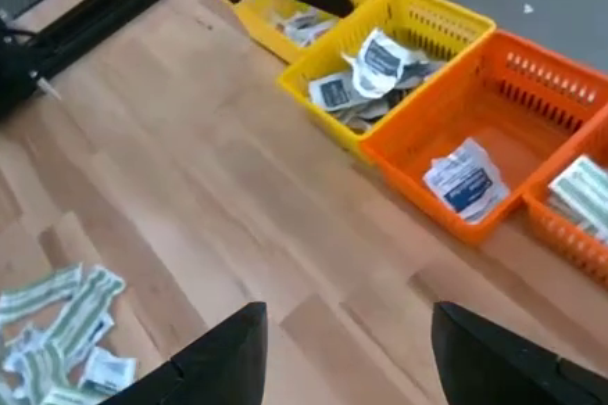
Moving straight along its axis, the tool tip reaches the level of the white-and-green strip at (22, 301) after 27.4 cm.
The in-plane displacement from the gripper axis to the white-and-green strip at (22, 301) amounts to 28.2 cm left and 14.3 cm down.
